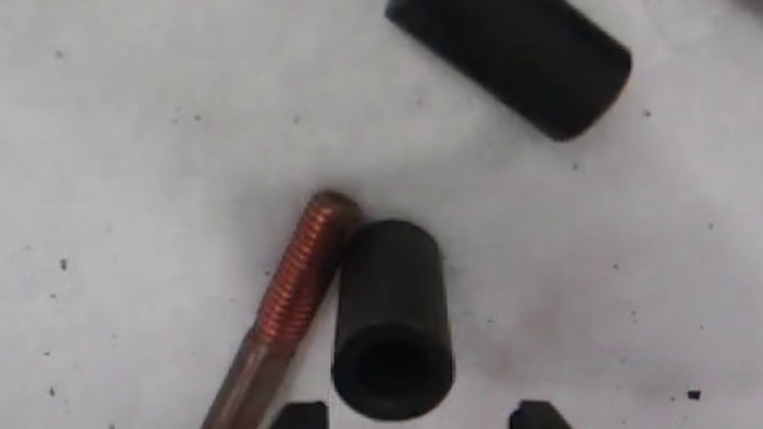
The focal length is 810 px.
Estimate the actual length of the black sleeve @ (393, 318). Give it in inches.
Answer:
1.3 in
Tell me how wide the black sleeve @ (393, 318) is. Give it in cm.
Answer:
1.7 cm
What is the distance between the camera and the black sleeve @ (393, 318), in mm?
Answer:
115 mm
